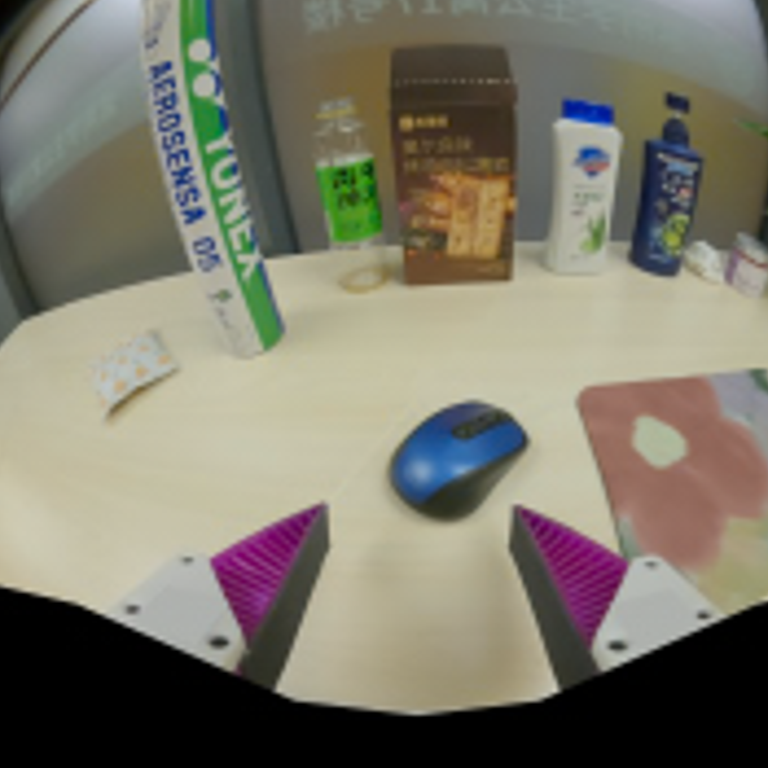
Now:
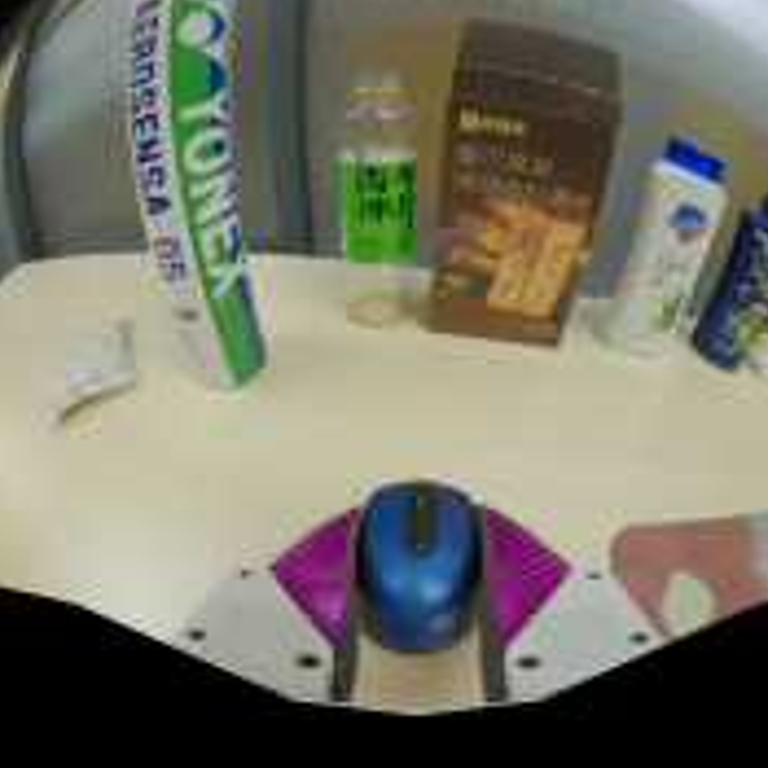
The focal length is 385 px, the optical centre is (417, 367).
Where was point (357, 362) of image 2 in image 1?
[356, 316]
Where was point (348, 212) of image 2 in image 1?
[330, 205]
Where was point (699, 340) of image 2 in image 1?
[637, 256]
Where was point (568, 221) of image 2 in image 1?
[493, 179]
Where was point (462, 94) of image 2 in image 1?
[398, 105]
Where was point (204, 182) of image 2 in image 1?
[227, 194]
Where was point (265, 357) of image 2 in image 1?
[284, 328]
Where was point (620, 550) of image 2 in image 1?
[585, 404]
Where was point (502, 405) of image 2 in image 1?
[472, 324]
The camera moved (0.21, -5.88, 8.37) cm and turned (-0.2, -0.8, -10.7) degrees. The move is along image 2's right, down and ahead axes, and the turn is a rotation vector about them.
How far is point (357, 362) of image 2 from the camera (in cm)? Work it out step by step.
Same point in image 1: (356, 316)
Lens distortion: small
Corrected for the turn = (356, 316) rotated by (0.2, 0.8, 10.7) degrees = (372, 305)
Shift in y = 305 - 362 = -57 px
Pixels from centre = 305 - 367 = -62 px
Depth = (focal length * move down - pixels from centre * move ahead) / shift = (385 * (-5.88) - (-62) * 8.37) / (-57) = (-2263.8 - (-518.94)) / (-57) = -1744.86 / (-57) = 30.6 cm
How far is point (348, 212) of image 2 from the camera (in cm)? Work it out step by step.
Same point in image 1: (330, 205)
Lens distortion: too large to triangulate
Depth ≈ 27.2 cm
